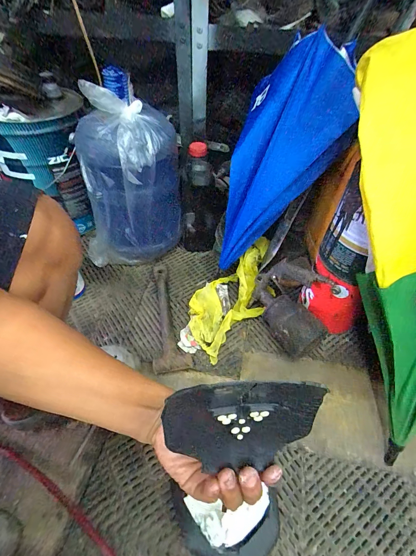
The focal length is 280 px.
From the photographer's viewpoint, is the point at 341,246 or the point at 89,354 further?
the point at 341,246

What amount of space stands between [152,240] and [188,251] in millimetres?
135

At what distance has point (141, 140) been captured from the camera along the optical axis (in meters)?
0.64

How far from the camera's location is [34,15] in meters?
0.73

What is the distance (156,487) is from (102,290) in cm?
51.8

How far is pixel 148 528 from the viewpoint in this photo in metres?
0.49

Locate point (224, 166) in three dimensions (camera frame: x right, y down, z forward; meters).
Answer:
(0.059, -0.401, 1.008)

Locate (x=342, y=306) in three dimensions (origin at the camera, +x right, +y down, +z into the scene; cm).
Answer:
(32.3, 6.7, 66.8)

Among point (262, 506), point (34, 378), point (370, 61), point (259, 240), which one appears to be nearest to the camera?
point (34, 378)

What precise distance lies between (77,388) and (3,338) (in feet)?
0.29

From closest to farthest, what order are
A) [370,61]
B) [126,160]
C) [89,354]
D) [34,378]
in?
[34,378] < [89,354] < [370,61] < [126,160]

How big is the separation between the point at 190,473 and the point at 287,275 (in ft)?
1.69

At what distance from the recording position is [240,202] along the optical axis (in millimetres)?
788

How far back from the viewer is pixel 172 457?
1.003ft

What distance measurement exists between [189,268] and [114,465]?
1.812 ft

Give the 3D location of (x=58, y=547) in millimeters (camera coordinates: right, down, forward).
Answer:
(-254, 458, 474)

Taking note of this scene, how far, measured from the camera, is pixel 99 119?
2.133 ft

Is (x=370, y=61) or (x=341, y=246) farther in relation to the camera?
(x=341, y=246)

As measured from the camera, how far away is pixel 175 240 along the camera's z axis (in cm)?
91.7

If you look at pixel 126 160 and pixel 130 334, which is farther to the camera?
pixel 130 334

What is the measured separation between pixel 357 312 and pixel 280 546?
47.9cm

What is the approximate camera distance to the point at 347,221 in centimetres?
53.6

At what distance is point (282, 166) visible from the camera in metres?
0.71
